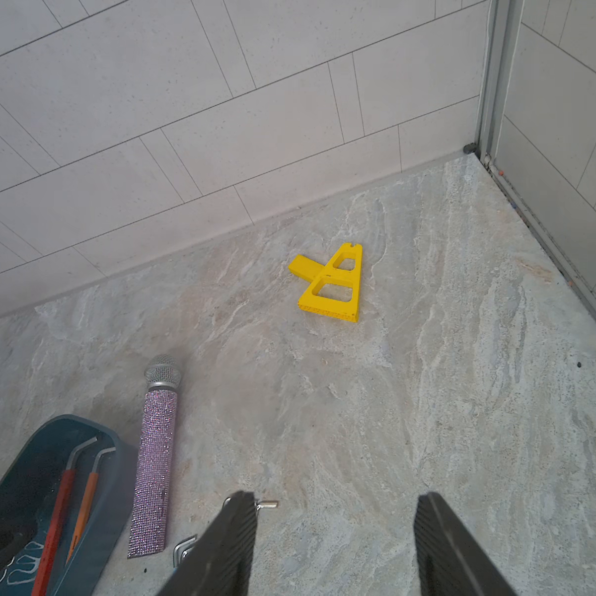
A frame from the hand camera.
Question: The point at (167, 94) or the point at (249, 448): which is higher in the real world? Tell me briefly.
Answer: The point at (167, 94) is higher.

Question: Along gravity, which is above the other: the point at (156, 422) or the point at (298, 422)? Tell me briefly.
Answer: The point at (156, 422) is higher.

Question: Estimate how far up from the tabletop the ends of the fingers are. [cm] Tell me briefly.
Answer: The drop is 30.7 centimeters.

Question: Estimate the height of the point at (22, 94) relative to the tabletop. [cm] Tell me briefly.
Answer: Its height is 28.6 centimeters.

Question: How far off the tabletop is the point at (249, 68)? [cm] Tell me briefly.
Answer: It's 22.2 centimeters up.

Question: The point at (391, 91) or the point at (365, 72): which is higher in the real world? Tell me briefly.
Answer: It's the point at (365, 72).

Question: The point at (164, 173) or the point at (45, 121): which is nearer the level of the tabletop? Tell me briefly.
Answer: It's the point at (164, 173).

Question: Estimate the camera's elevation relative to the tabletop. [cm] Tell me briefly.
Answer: It's 41.2 centimeters up.

